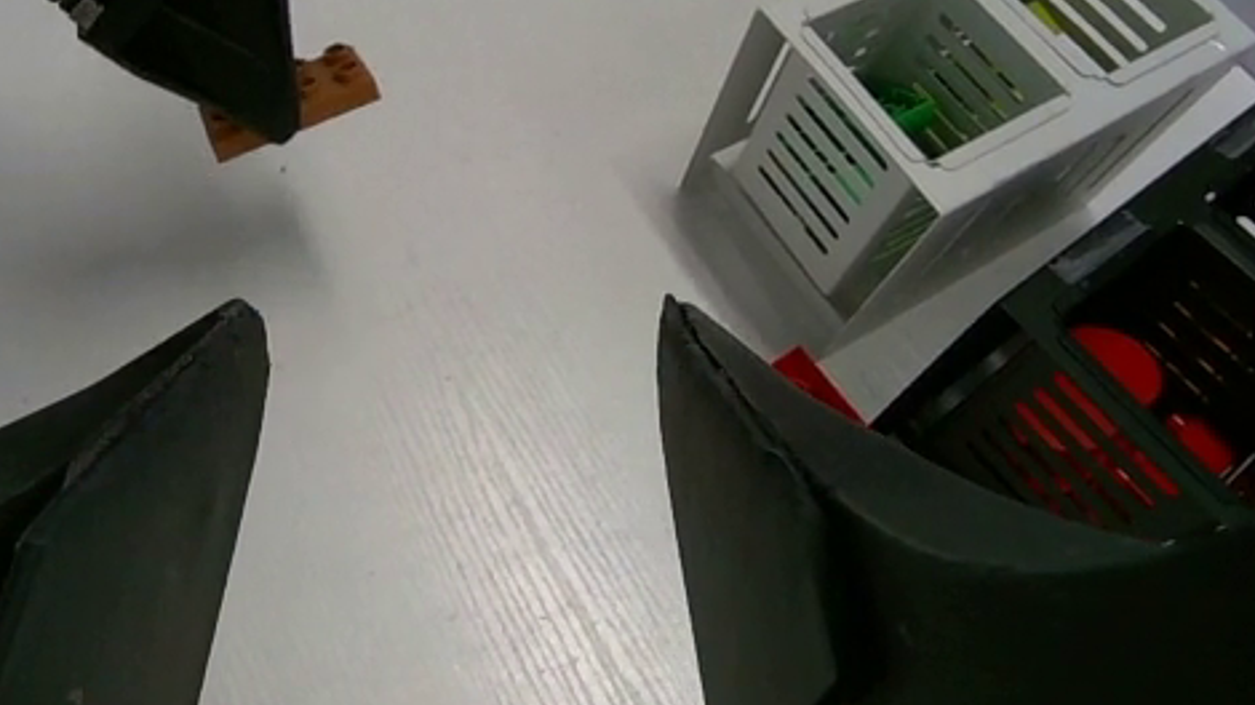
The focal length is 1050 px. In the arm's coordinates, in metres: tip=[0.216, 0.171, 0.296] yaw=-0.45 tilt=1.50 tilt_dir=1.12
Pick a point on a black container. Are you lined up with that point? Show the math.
Black container: at (1096, 401)
Where the gripper would land if lowered straight down: (400, 702)
Gap right in the image ≈ 0.213 m
Gap up in the image ≈ 0.072 m
Image right, in the arm's axes = (cos(yaw), sin(yaw)) = (cos(-0.45), sin(-0.45)) = (0.900, -0.435)
Image up, in the arm's axes = (-sin(yaw), cos(yaw)) = (0.435, 0.900)
Move = gap right · image right + gap up · image up = 0.213 · (0.900, -0.435) + 0.072 · (0.435, 0.900) = (0.223, -0.028) m
Target = tip + move = (0.216, 0.171) + (0.223, -0.028) = (0.439, 0.143) m
Length of the move = √(0.223² + (-0.028)²) = 0.225 m
Lined up (within 0.02 m)? 0.225 ≥ 0.02, so no
